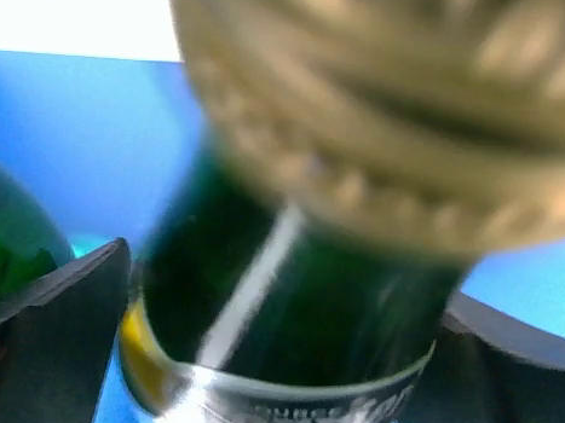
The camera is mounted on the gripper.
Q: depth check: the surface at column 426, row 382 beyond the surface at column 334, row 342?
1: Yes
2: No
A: 1
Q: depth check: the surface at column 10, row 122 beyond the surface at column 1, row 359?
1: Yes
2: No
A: 1
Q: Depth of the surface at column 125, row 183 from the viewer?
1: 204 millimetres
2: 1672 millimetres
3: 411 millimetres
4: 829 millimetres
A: 1
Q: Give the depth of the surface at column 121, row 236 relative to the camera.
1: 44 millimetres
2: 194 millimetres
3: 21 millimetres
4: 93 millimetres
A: 2
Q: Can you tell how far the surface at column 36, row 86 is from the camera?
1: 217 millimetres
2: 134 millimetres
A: 1
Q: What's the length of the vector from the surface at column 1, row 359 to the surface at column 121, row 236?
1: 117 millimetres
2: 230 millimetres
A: 1
